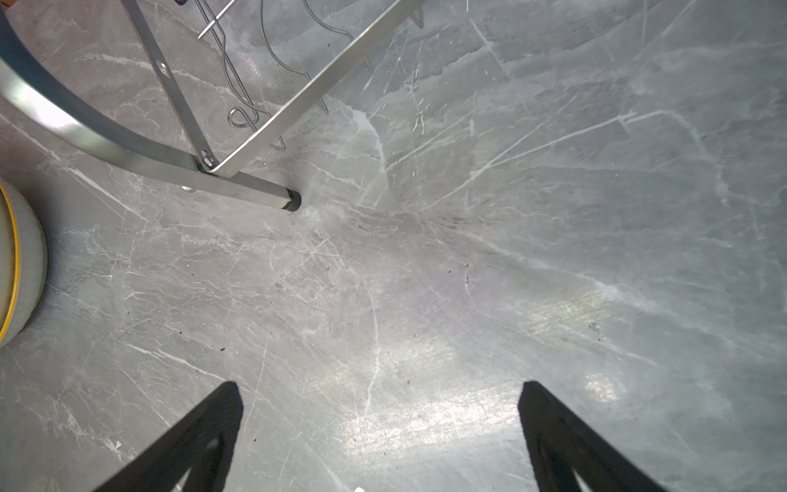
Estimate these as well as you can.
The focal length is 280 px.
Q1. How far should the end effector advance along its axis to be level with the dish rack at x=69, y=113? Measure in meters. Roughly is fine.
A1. 0.04

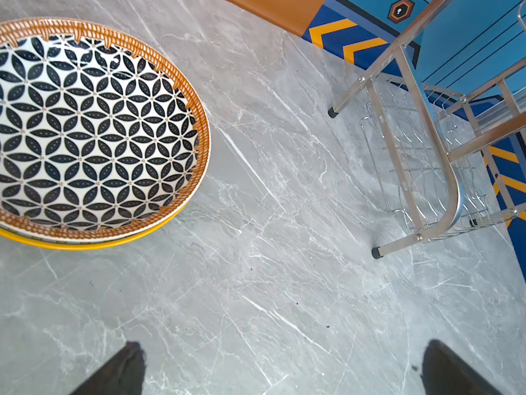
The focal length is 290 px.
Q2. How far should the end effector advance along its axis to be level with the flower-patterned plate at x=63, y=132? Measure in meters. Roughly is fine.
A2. 0.20

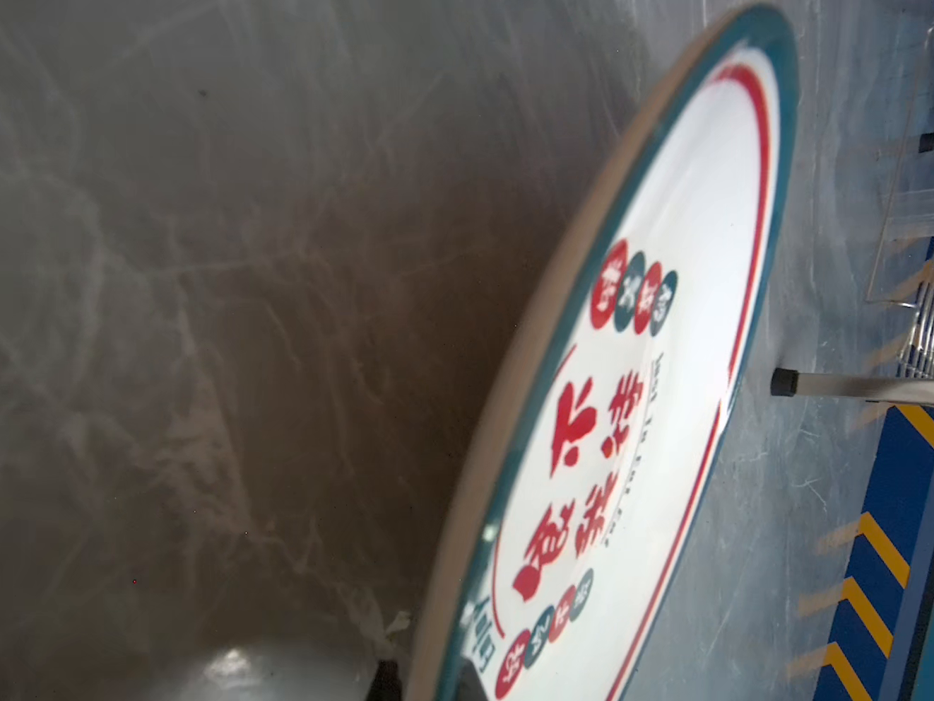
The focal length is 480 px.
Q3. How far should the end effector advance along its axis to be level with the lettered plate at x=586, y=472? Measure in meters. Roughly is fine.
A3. 0.05

